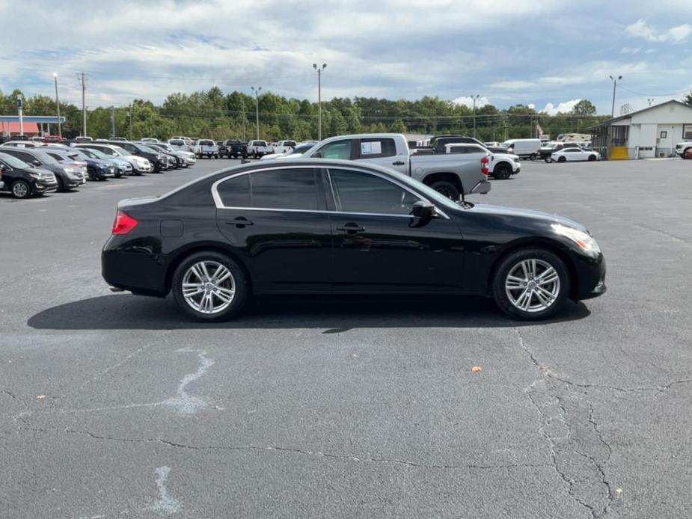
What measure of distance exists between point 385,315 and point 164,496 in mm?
3634

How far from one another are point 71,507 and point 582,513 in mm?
2484

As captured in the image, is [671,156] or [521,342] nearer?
[521,342]

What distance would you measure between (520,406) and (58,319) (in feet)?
15.7

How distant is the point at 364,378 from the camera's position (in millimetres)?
4848

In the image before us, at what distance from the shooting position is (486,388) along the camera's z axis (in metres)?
4.62

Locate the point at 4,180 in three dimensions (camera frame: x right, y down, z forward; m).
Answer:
(-11.37, -2.63, 21.42)

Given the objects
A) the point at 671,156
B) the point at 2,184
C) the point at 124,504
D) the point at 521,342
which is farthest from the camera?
the point at 671,156

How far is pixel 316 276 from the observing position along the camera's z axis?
20.9 feet

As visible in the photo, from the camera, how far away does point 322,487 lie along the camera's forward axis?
333cm

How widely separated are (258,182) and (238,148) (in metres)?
57.7

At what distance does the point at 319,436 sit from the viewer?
12.8 feet

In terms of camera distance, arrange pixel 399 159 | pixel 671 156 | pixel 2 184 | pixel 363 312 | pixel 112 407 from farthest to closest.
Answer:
pixel 671 156 > pixel 2 184 > pixel 399 159 > pixel 363 312 > pixel 112 407

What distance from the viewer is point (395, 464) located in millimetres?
3551

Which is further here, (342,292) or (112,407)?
(342,292)

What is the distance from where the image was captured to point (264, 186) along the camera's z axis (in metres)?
6.57

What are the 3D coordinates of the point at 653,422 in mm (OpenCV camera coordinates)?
(1919, 1020, 4020)

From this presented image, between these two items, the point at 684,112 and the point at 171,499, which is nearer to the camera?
the point at 171,499

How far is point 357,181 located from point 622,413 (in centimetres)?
334

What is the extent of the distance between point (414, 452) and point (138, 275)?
3.87 metres

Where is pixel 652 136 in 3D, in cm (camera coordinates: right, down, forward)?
(3125, -1254, 6562)

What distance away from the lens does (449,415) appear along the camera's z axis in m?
4.16

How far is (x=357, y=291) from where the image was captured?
6383mm
